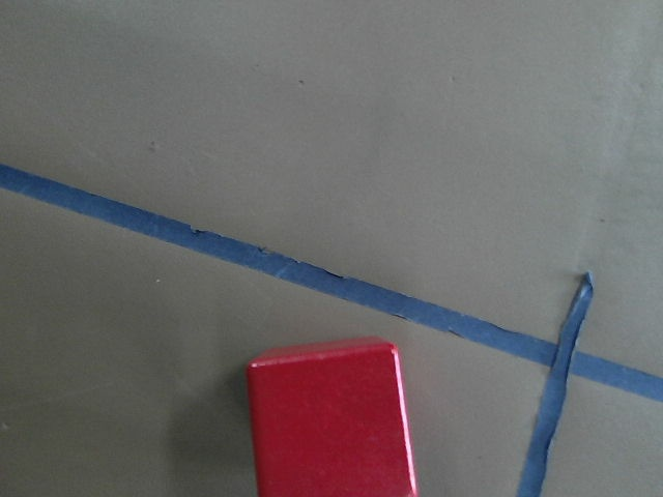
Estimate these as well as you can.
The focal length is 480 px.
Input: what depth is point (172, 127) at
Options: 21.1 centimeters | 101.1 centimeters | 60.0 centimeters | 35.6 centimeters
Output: 21.1 centimeters
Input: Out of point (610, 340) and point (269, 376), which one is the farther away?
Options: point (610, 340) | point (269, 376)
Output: point (610, 340)
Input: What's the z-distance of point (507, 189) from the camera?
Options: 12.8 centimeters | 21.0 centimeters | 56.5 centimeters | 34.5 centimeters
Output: 21.0 centimeters
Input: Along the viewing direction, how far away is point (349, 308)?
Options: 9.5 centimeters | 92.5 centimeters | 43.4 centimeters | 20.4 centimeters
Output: 20.4 centimeters
